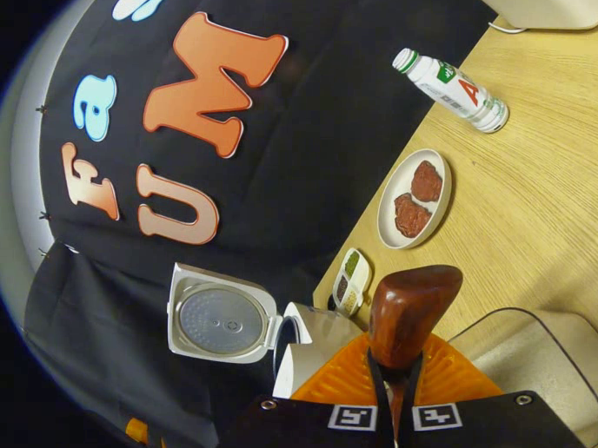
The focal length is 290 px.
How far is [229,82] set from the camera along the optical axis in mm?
574

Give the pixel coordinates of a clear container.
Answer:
(541, 369)

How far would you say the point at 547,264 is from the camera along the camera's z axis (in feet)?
0.66

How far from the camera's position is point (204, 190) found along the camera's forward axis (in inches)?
30.68

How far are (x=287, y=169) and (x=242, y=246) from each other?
34.8 cm

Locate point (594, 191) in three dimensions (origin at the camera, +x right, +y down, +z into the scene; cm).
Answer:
(28.8, -3.3, 15.5)

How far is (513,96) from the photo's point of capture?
0.966 ft

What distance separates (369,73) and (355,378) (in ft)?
2.18

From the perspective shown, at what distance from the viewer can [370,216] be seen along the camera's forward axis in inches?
27.41

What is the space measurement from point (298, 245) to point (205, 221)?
31.8 centimetres

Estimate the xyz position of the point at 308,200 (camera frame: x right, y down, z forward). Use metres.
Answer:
(0.026, -0.074, 0.801)

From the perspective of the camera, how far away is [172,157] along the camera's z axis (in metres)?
0.71

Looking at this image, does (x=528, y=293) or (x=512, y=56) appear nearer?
(x=528, y=293)

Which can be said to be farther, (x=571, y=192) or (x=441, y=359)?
(x=571, y=192)

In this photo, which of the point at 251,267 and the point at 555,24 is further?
the point at 251,267

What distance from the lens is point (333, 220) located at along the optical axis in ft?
2.78

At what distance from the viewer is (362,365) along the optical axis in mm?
100

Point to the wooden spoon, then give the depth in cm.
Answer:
[409, 315], 8.3 cm

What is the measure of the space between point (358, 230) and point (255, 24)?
65.7cm
